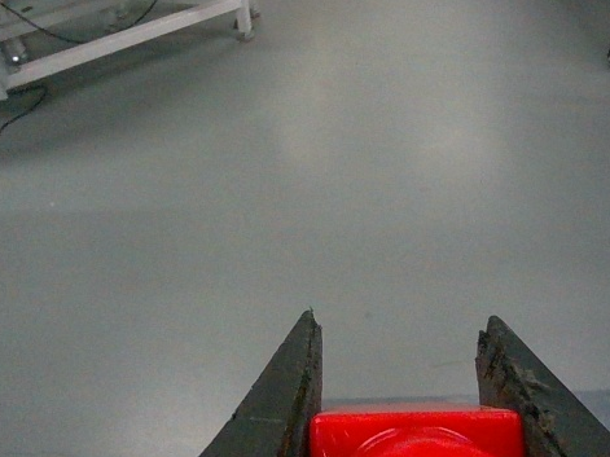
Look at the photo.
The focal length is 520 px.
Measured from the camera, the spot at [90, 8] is 195.3 centimeters away.
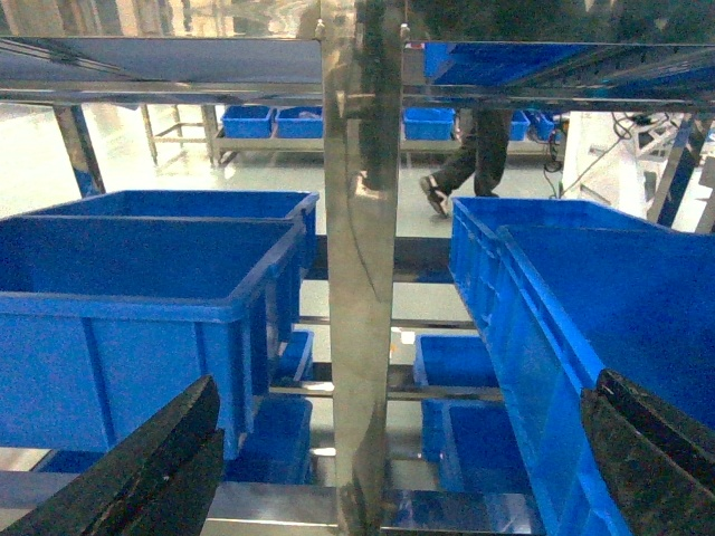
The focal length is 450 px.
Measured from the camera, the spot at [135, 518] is 6.9 centimeters away.
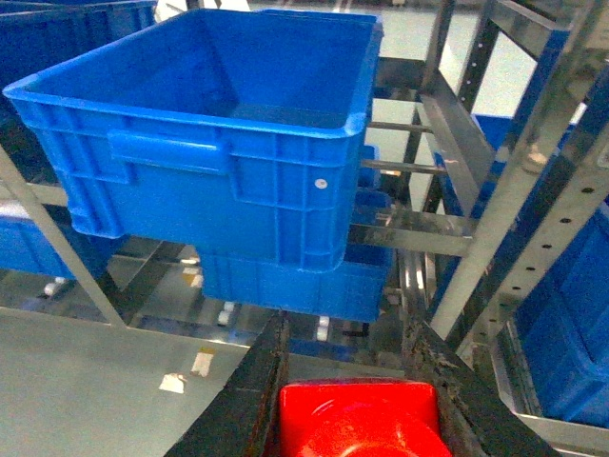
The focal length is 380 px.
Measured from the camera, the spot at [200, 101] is 69.6 centimeters away.
